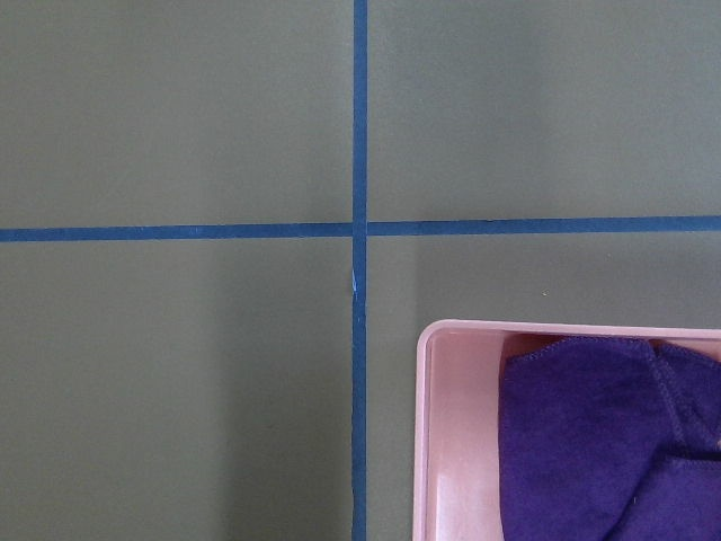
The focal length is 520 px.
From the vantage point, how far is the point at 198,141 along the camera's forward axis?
0.388 metres

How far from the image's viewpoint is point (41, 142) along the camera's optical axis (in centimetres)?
40.1

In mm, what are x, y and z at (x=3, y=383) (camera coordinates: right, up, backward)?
(-270, -87, -392)

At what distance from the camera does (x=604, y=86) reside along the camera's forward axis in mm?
361

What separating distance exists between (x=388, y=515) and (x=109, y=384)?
0.729 feet

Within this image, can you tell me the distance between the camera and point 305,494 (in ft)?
1.198

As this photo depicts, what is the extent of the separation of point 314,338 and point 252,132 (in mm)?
158

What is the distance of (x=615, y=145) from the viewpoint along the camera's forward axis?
35.8 cm

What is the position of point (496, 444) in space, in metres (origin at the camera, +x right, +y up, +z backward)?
(0.091, -0.120, -0.355)

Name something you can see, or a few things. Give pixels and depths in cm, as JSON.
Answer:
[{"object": "purple cloth", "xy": [608, 441], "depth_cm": 33.4}, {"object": "pink tray", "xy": [450, 441], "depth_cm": 35.6}]

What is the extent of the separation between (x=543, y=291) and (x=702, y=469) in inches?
5.60

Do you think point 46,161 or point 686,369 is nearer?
point 686,369

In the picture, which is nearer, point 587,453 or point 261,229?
point 587,453

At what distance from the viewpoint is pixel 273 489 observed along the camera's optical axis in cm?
36.8

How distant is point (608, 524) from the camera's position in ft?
1.083

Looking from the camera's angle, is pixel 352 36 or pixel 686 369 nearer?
pixel 686 369

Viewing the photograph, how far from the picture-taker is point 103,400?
38.4 cm

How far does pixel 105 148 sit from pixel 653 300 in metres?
0.410
